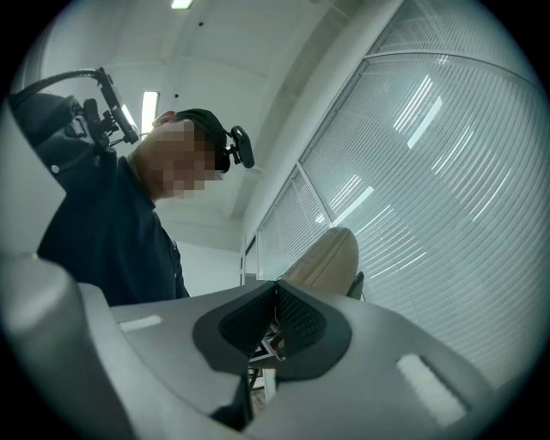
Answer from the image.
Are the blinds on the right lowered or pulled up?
Lowered
I'm trying to figure out if pixel 216,243 or pixel 261,100 is closer to the camera. Which?
Pixel 261,100.
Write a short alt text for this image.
Fisheye view from a gripper looking up at a person with head-mounted gear in a bright room.
Can you estimate how far pixel 207,206 is from the point at 330,257?
2.94 m.
what is distance of pixel 213,234 to the camera
2.50 m.
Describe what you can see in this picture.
A low fisheye view looks up past a grey gripper with black textured pads at a person in a dark top. The person wears a dark cap with a device attached at the front, and there is more equipment behind their shoulder. Around them is a pale room with ceiling lights and large windows or glass panels covered by horizontal blinds.
What's the z-distance of the point at 330,257 from the camera?
0.13 m.
